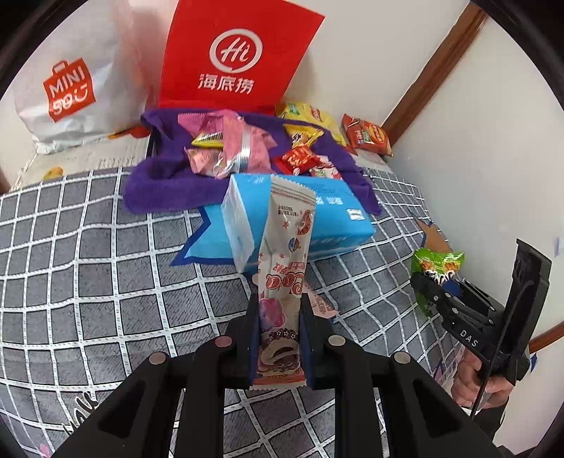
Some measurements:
> What is the distance between the camera and the surface at [383, 277]? (Unit: inches)
11.0 inches
> From where this photo was taken, how far away is the surface at [430, 192]? (Unit: inches)
21.7 inches
> Guess how far the surface at [199, 209] is from the lens. (Unit: inches)
9.1 inches
> Guess how far the surface at [429, 151] is from the lens. (Unit: inches)
20.6 inches
> what's the real distance the surface at [213, 209] to the surface at [429, 151]
(Unit: inches)
26.8 inches
> From where this photo was taken, how far away is the surface at [189, 149]? (Unit: inches)
9.9 inches
> What's the camera's distance to the surface at [394, 223]? (Unit: inches)
14.2 inches
